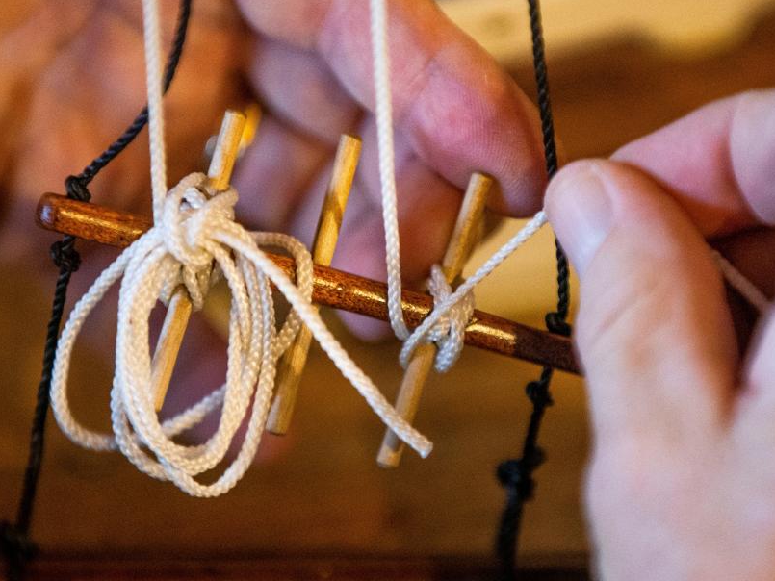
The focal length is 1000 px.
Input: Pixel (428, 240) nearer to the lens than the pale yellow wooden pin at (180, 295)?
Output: No
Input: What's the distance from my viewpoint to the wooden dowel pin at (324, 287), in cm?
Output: The depth is 11.0 cm.
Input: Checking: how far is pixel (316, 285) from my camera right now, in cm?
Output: It's 11.0 cm away.
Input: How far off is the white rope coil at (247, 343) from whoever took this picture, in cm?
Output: Its depth is about 11.0 cm.
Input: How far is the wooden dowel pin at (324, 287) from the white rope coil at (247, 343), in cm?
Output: I get 1.1 cm.
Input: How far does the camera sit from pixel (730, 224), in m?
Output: Depth: 0.110 m.
